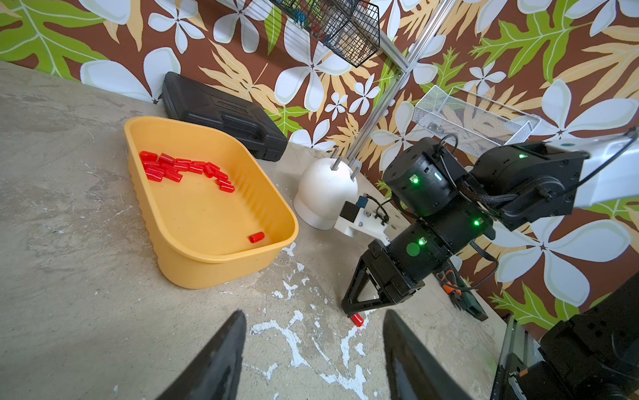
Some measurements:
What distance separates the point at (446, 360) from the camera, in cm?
36.0cm
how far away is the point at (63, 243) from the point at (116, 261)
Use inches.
1.7in
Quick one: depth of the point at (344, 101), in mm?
814mm
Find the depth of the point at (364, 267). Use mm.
296mm
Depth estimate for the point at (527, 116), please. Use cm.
61.7cm
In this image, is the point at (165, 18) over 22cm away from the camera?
yes
